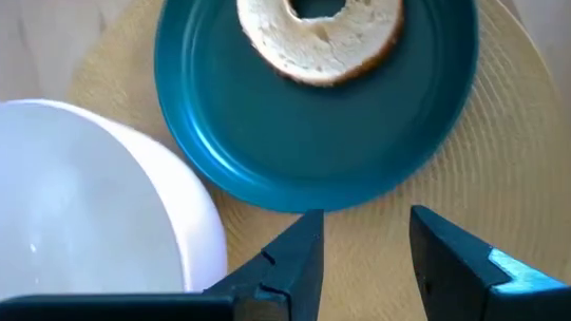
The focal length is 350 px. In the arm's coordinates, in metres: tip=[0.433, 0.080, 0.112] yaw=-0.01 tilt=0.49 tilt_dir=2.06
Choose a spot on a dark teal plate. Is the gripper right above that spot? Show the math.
Dark teal plate: at (303, 147)
Where the gripper would land: (396, 205)
Gap right in the picture ≈ -0.057 m
Gap up in the picture ≈ 0.037 m
Picture right, in the arm's axes = (cos(yaw), sin(yaw)) = (cos(-0.01), sin(-0.01)) = (1.000, -0.010)
Picture up, in the arm's axes = (-sin(yaw), cos(yaw)) = (0.010, 1.000)
Move = gap right * picture right + gap up * picture up = -0.057 * (1.000, -0.010) + 0.037 * (0.010, 1.000) = (-0.057, 0.038) m
New position = tip + move = (0.433, 0.080) + (-0.057, 0.038) = (0.376, 0.118) m
Distance to move = sqrt((-0.057)^2 + 0.038^2) = 0.069 m
Lined up (within 0.02 m)? 0.069 >= 0.02, so no
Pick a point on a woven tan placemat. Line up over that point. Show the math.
Woven tan placemat: at (498, 180)
Where the gripper would land: (396, 205)
Gap right in the picture ≈ 0.061 m
Gap up in the picture ≈ 0.017 m
Picture right, in the arm's axes = (cos(yaw), sin(yaw)) = (cos(-0.01), sin(-0.01)) = (1.000, -0.010)
Picture up, in the arm's axes = (-sin(yaw), cos(yaw)) = (0.010, 1.000)
Move = gap right * picture right + gap up * picture up = 0.061 * (1.000, -0.010) + 0.017 * (0.010, 1.000) = (0.061, 0.016) m
New position = tip + move = (0.433, 0.080) + (0.061, 0.016) = (0.494, 0.096) m
Distance to move = sqrt(0.061^2 + 0.016^2) = 0.063 m
Lined up before moving (within 0.02 m)? 0.063 >= 0.02, so no
